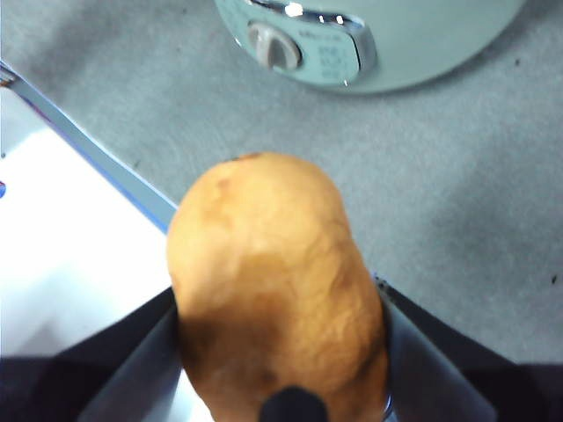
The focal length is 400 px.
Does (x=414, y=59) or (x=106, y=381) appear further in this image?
(x=414, y=59)

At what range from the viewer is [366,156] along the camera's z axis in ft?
1.065

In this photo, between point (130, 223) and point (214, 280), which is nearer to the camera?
point (214, 280)

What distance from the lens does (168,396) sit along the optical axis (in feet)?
0.353

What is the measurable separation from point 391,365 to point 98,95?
1.297 ft

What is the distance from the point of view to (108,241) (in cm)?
36.4

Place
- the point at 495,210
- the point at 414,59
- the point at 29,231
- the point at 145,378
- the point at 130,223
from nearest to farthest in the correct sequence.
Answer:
the point at 145,378 → the point at 414,59 → the point at 495,210 → the point at 130,223 → the point at 29,231

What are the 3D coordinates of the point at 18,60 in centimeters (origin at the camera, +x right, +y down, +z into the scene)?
(-29.8, -16.5, 43.6)

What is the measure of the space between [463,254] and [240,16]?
8.96 inches

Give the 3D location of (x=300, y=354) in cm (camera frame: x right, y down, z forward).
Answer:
(0.3, 3.3, 9.0)

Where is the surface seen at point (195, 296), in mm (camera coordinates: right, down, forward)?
(-22, 21, 96)

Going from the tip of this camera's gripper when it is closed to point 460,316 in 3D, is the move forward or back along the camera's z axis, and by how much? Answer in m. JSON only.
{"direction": "forward", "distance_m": 0.152}

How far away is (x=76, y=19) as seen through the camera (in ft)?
1.401

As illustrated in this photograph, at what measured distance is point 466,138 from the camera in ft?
1.011

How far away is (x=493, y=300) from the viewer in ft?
0.928

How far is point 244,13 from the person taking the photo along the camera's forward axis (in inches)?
9.90

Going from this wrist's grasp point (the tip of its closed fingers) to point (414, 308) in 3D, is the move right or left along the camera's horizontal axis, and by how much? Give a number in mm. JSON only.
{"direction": "right", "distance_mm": 35}

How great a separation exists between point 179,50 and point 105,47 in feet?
0.285

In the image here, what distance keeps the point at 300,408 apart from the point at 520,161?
28.7cm

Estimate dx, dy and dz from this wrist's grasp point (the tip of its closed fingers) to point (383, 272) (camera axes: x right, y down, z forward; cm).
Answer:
(7.3, 2.3, 17.0)

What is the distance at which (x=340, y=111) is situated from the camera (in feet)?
1.107

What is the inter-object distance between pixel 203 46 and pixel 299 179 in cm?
33.0

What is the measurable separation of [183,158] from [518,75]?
0.286 meters

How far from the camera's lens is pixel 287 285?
9.1cm

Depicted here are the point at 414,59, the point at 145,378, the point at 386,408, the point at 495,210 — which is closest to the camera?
the point at 145,378

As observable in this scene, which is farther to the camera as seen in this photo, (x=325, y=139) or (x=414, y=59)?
(x=325, y=139)

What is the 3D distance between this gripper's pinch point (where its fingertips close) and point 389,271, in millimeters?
187
